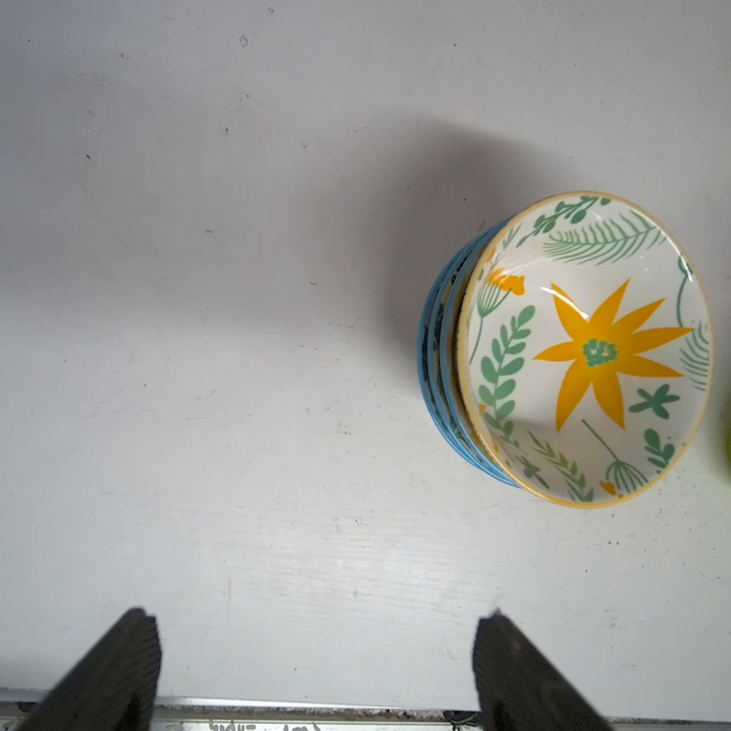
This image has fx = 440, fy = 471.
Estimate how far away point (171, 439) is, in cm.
24.1
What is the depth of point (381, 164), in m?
0.257
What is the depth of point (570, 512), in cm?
28.8
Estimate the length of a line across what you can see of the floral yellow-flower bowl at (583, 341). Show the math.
Actual size ≈ 12.1 cm
Opposite edges: (583, 192), (583, 506)
Size in the image = 506 - 192 = 314 px
